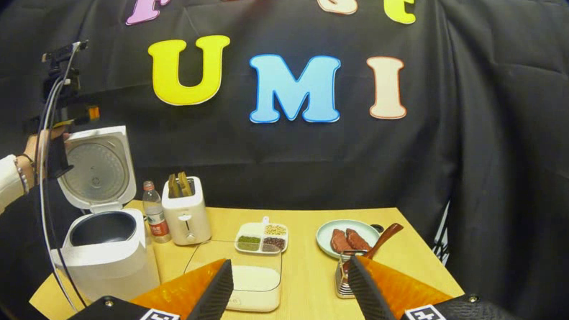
In this image, which is closer: pixel x=178, y=167 or pixel x=185, y=234?
(1) pixel x=178, y=167 (2) pixel x=185, y=234
=> (2) pixel x=185, y=234
What's the length of the vector from pixel x=231, y=122 to pixel x=144, y=142?
(1) 0.249 meters (2) 0.375 meters
=> (2) 0.375 meters
I want to know how far pixel x=225, y=197 is from the camera.
(1) 2.003 meters (2) 0.924 meters
=> (2) 0.924 meters
Give the depth of pixel x=144, y=142 relative to the camera.
(1) 0.465 meters (2) 0.265 meters (3) 0.817 meters
=> (3) 0.817 meters
What distance is pixel x=395, y=186 from the camera at?
(1) 0.317 meters (2) 0.647 meters (3) 0.923 meters (4) 0.453 meters
=> (3) 0.923 meters
Find the depth of pixel x=231, y=122.
(1) 0.195 meters (2) 1.780 meters (3) 0.407 meters (4) 0.851 meters
=> (4) 0.851 meters
